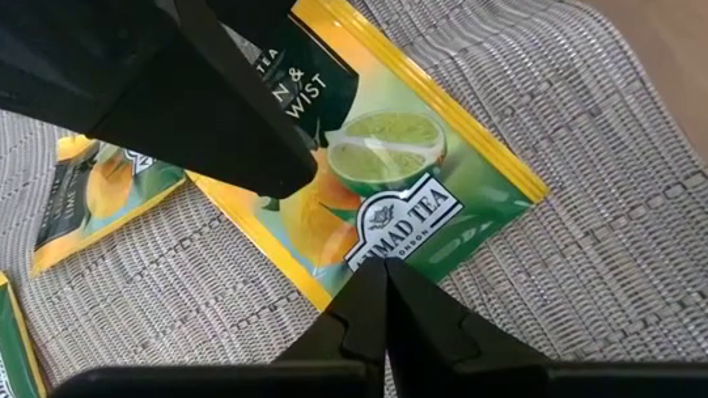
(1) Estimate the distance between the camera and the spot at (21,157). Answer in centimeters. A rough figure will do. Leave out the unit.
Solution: 16
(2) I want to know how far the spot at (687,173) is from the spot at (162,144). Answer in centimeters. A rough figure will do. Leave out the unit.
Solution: 10
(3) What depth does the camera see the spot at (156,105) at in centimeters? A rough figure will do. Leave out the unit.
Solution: 7
